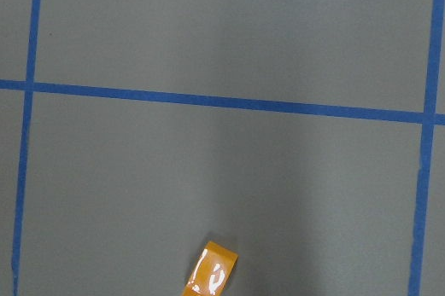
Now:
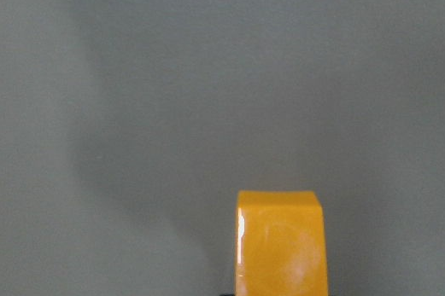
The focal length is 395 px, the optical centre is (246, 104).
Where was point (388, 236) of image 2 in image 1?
[237, 276]
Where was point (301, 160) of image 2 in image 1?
[211, 227]
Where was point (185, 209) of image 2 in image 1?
[155, 228]
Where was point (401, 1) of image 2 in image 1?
[277, 174]
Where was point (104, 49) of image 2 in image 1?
[145, 146]
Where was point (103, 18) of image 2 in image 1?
[149, 132]
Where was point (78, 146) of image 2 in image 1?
[119, 183]
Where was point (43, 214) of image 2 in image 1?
[94, 206]
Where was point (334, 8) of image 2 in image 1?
[248, 166]
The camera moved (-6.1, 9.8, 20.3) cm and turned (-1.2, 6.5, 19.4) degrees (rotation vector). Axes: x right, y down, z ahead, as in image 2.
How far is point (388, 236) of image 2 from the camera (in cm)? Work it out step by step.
In image 1: (237, 276)
Lens distortion: small
With the camera's turn undone = (237, 276) rotated by (1.2, -6.5, -19.4) degrees = (249, 267)
Disparity in x = 249 − 388 = -139 px
Pixels from centre = 249 − 246 = 3 px
Depth = (focal length × move right − pixels from centre × move ahead) / disparity = (395 × (-6.1) − 3 × 20.3) / (-139) = (-2409.5 − 60.9) / (-139) = -2470.4 / (-139) = 17.8 cm
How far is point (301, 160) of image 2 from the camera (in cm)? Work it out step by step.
In image 1: (211, 227)
Lens distortion: small
With the camera's turn undone = (211, 227) rotated by (1.2, -6.5, -19.4) degrees = (208, 232)
Disparity in x = 208 − 301 = -93 px
Pixels from centre = 208 − 246 = -38 px
Depth = (focal length × move right − pixels from centre × move ahead) / disparity = (395 × (-6.1) − (-38) × 20.3) / (-93) = (-2409.5 − (-771.4)) / (-93) = -1638.1 / (-93) = 17.6 cm
